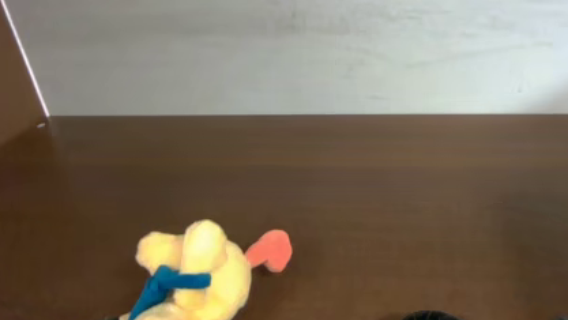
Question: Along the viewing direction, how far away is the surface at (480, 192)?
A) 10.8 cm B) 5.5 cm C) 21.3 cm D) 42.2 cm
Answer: D

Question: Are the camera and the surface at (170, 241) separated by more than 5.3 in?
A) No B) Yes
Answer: B

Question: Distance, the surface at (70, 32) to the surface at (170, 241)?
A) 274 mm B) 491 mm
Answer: B

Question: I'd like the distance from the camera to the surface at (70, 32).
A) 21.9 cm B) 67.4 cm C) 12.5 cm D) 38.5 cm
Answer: B

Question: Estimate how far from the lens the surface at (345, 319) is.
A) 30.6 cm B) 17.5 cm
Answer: A

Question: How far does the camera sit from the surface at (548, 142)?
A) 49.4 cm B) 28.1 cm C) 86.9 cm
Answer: A

